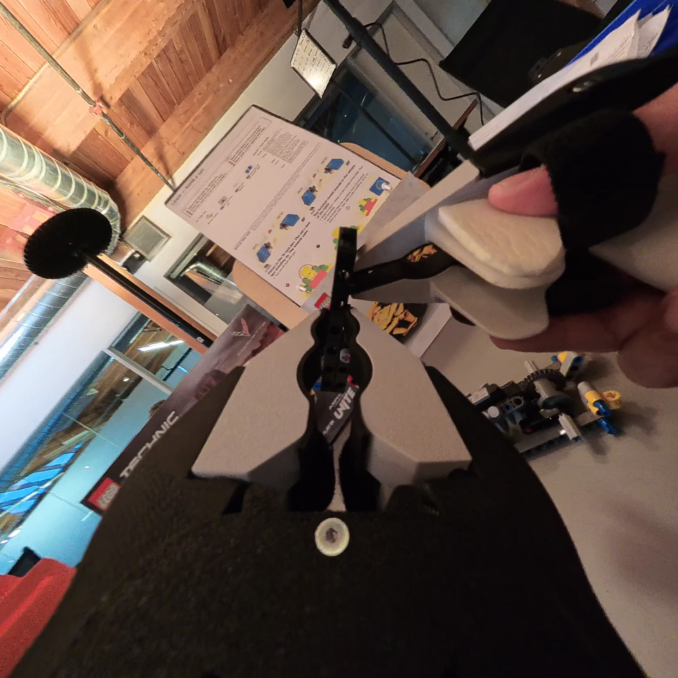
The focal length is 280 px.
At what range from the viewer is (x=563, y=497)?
169 mm

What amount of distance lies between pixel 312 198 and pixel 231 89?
14.076 ft

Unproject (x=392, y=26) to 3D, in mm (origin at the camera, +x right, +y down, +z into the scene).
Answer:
(732, -4245, 3866)

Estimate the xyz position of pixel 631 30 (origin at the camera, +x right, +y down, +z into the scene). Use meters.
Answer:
(0.358, -0.376, 0.347)

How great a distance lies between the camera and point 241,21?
3.333m

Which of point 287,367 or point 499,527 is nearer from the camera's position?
point 499,527

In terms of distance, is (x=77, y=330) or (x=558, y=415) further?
(x=77, y=330)

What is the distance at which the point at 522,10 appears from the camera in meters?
1.061

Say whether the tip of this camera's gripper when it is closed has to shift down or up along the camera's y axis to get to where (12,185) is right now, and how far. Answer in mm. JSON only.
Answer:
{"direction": "up", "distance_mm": 1100}

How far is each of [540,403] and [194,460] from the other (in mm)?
217

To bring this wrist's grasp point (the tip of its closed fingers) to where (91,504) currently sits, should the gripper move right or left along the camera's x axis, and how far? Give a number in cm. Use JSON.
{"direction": "left", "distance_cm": 36.2}

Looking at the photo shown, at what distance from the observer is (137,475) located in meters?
0.063

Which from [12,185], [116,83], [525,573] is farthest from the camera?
[116,83]

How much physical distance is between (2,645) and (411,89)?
3.940 feet

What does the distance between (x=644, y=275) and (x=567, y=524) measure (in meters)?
0.144

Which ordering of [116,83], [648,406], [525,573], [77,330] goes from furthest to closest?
[77,330] → [116,83] → [648,406] → [525,573]

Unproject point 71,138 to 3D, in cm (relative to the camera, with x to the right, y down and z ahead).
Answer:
(-209.6, -156.8, 222.9)

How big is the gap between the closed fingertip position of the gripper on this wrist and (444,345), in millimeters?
294

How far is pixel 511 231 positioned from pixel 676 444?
0.155 metres

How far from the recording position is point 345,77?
3.872 m

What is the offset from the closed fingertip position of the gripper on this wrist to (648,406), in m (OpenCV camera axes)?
(0.179, 0.053, 0.012)

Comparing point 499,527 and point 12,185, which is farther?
point 12,185

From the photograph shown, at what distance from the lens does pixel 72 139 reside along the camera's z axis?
7.334ft

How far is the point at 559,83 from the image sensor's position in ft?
1.404

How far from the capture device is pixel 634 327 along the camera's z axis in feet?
0.332

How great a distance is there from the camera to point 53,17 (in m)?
1.988

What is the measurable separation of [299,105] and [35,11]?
251.7 centimetres
